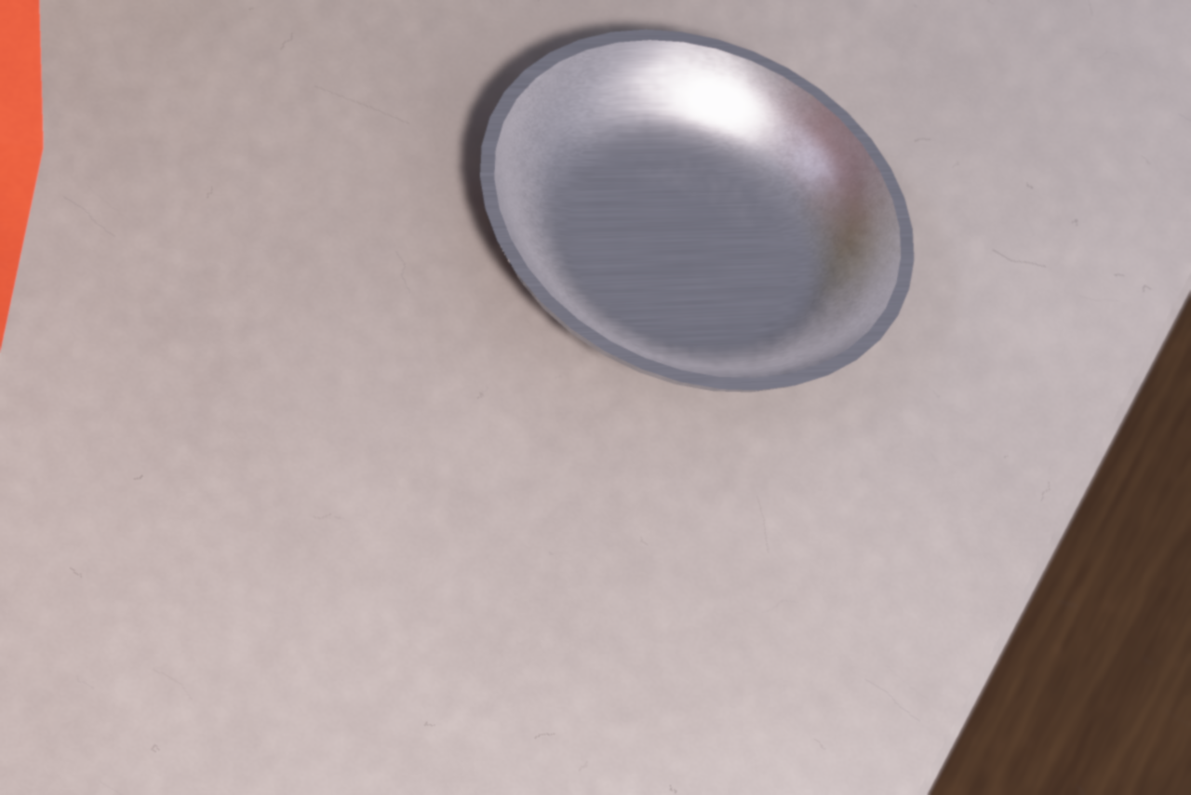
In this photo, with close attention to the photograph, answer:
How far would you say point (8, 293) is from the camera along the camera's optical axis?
15.44 inches

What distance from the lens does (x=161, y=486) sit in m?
0.61

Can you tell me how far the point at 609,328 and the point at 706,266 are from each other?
0.099 ft

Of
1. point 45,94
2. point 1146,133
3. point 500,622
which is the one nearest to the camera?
point 500,622

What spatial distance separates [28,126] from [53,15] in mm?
308

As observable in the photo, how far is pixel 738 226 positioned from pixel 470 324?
67 millimetres

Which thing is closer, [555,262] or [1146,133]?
[555,262]

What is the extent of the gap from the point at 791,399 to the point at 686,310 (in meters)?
0.03

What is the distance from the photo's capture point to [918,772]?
62.1 centimetres

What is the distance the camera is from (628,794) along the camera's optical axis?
60.0 centimetres

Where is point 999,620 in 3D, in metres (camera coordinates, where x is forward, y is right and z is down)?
(0.647, 0.082, 0.045)

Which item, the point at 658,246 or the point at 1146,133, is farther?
the point at 1146,133

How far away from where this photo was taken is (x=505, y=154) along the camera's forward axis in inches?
26.09

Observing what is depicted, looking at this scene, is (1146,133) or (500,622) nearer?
(500,622)

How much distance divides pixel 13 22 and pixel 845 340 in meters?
0.31

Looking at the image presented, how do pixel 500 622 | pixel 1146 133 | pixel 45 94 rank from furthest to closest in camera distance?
pixel 1146 133 > pixel 45 94 > pixel 500 622

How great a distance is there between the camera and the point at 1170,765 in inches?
70.58

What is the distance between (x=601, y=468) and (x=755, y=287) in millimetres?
60

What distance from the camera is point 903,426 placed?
0.67 m

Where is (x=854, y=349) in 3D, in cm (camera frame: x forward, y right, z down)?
(65.2, 5.3, -1.0)

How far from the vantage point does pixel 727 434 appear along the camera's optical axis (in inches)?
25.82

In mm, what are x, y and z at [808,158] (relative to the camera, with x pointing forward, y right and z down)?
(691, 46, -52)

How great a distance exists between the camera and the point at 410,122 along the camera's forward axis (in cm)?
68.1
